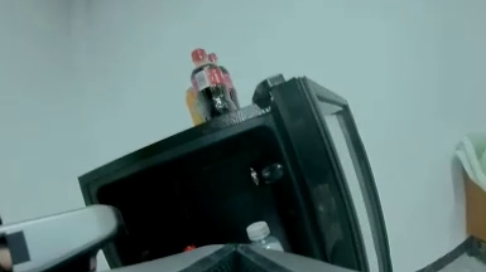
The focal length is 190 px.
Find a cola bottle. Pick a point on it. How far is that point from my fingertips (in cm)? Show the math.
Where the fingertips would meet: pixel (227, 242), depth ≈ 10.7 cm
Cola bottle: pixel (207, 76), depth ≈ 31.8 cm
Ahead = object depth - fingertip depth = 31.8 - 10.7 = 21.1 cm
Right of the fingertips ≈ -4.9 cm
Down from the fingertips ≈ -19.0 cm
Distance = sqrt(ahead^2 + right^2 + down^2) = sqrt(21.1^2 + (-4.9)^2 + (-19.0)^2) = 28.8 cm
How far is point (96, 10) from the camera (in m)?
0.957
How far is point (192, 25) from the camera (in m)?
0.869
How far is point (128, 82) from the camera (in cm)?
92.6
